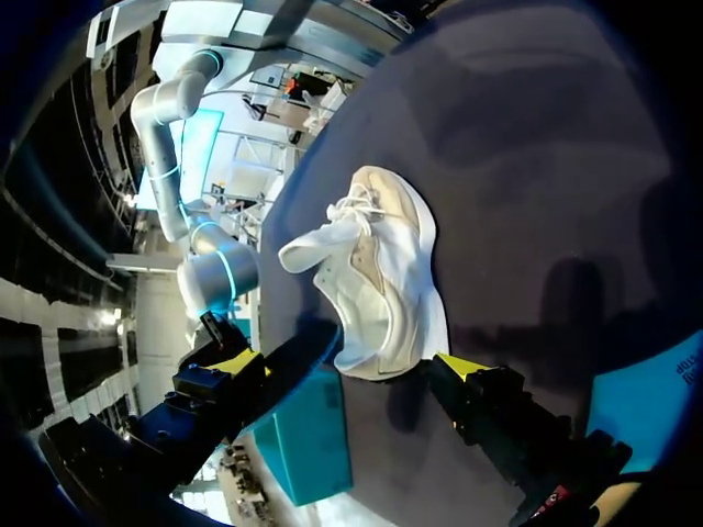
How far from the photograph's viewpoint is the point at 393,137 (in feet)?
1.113

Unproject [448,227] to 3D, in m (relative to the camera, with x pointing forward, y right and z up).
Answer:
(0.255, 0.118, 0.049)

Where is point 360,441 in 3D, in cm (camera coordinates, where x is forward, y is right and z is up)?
(34.9, 2.2, -32.5)

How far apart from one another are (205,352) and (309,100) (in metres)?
2.585

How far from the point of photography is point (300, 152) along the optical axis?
3118mm

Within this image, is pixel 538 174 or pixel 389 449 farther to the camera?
pixel 389 449

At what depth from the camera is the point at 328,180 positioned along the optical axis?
1.700 feet

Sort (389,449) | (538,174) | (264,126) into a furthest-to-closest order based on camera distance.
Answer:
(264,126) → (389,449) → (538,174)

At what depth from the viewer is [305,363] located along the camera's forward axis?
6.93 inches

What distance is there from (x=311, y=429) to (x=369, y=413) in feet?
0.389

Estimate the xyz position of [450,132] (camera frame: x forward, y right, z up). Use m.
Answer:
(0.247, 0.134, 0.180)

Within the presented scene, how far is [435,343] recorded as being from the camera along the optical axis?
23.4 cm

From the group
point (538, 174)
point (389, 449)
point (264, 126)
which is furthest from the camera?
point (264, 126)

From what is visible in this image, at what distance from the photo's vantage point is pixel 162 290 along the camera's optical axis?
5130 millimetres

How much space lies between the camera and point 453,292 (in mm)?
244

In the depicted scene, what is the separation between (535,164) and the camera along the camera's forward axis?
0.522 feet

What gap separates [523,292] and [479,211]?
0.100m

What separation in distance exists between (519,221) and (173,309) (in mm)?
7443

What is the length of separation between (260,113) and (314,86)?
0.920 meters

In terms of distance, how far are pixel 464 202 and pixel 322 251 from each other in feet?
0.555

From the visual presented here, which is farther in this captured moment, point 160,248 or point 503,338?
point 160,248

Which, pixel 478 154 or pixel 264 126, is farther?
pixel 264 126

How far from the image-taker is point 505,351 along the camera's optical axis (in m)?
0.182
